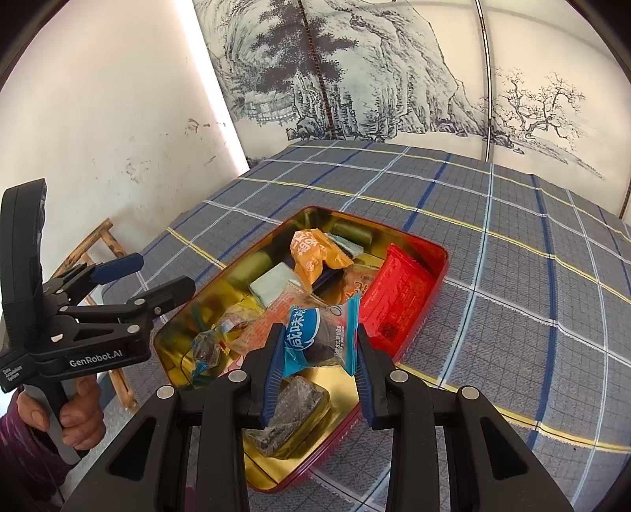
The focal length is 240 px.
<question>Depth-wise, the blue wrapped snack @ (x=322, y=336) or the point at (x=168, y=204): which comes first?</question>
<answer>the blue wrapped snack @ (x=322, y=336)</answer>
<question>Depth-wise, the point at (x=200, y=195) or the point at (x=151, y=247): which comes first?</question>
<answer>the point at (x=151, y=247)</answer>
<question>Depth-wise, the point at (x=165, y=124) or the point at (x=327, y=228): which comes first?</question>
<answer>the point at (x=327, y=228)</answer>
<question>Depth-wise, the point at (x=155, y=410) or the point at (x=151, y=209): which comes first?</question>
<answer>the point at (x=155, y=410)</answer>
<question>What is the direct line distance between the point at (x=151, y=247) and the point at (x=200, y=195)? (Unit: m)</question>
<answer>Somewhere around 0.684 meters.</answer>
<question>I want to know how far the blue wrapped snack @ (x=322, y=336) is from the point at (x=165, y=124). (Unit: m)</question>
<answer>Approximately 1.093 meters.</answer>
